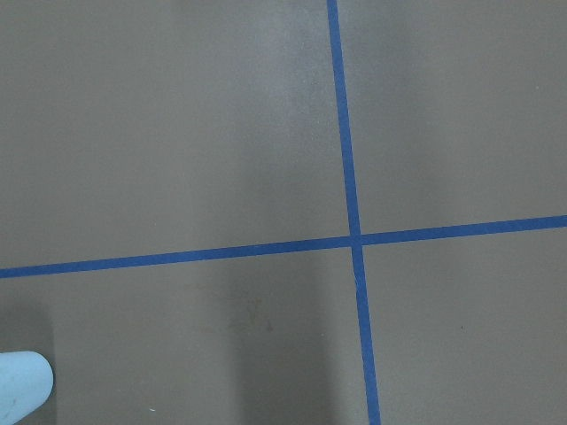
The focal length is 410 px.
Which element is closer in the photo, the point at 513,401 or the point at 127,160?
the point at 513,401

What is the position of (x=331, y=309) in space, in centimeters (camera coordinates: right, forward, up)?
(4.4, 37.6, -9.0)

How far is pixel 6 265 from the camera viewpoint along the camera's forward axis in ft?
1.415

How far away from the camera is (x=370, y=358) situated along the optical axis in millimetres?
366

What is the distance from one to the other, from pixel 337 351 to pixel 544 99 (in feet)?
0.969

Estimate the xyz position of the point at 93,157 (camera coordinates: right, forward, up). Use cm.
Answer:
(-20.0, 43.0, 5.7)

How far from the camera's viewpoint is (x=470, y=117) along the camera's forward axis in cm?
37.6

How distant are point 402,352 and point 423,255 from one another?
8.9cm

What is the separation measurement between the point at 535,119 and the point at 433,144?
91 mm

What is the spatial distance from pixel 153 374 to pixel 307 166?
24.9cm

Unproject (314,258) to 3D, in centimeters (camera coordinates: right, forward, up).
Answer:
(2.9, 38.3, -4.5)

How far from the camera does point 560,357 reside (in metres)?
0.344

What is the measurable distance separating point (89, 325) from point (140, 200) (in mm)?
135

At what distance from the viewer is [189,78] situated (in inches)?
16.67

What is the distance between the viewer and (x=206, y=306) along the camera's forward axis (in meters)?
0.393

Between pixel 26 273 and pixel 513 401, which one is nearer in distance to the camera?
pixel 513 401

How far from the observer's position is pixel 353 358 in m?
0.368

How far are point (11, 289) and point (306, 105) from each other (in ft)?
1.184

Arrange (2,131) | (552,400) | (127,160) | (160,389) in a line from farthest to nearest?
1. (2,131)
2. (127,160)
3. (160,389)
4. (552,400)

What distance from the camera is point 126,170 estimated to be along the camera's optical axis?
0.422 m

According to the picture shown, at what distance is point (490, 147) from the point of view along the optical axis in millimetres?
371

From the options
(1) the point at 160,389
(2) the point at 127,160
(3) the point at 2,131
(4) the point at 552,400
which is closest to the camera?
(4) the point at 552,400
